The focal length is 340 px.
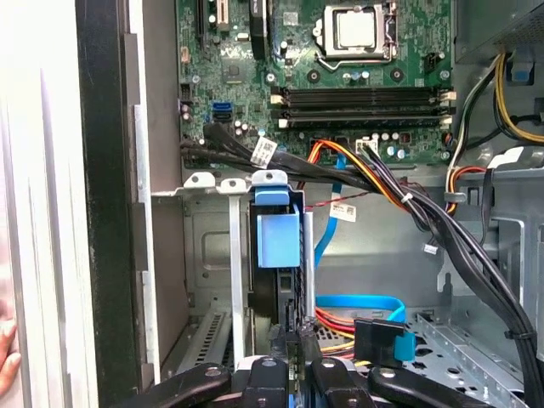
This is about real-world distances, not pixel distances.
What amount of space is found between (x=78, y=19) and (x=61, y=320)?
0.296 metres

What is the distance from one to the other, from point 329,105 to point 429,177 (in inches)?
4.64

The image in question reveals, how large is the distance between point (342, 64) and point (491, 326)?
250 millimetres

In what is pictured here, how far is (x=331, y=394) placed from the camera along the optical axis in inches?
3.59

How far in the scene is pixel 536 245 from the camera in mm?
212

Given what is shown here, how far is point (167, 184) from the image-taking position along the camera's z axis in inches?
10.19

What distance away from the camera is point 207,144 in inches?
11.16

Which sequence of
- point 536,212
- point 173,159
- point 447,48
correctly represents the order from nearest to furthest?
point 536,212 < point 173,159 < point 447,48

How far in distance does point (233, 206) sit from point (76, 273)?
0.796 feet

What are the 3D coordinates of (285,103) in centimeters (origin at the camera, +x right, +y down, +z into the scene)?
(1.2, -9.0, 28.7)

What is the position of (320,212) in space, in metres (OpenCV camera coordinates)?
(0.047, 0.003, 0.325)

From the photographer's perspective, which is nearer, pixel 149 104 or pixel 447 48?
pixel 149 104

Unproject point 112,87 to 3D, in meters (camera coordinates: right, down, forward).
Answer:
(-0.069, -0.053, 0.145)

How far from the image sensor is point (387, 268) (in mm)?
329

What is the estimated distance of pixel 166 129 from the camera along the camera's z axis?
26.1 centimetres

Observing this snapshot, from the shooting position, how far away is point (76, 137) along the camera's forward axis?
319mm

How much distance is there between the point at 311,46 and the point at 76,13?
205mm

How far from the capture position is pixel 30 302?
328 millimetres

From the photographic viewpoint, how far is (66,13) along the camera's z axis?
1.020 feet

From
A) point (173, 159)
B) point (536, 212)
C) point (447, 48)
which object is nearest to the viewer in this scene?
point (536, 212)

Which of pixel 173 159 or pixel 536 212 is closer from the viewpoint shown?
pixel 536 212

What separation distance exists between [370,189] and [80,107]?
0.647 feet

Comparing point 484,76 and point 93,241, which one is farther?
point 484,76
